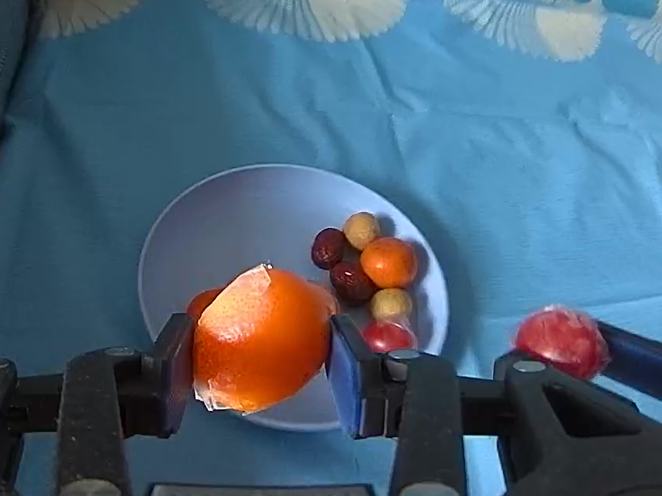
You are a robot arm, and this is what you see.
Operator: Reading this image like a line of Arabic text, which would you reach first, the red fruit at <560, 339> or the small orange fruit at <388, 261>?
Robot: The red fruit
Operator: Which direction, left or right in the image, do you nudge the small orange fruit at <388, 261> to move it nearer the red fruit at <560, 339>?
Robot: Right
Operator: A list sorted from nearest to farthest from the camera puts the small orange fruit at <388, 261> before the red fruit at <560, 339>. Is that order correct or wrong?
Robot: Wrong
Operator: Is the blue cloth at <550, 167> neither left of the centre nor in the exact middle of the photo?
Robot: Yes
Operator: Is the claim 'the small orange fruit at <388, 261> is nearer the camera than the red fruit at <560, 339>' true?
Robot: No
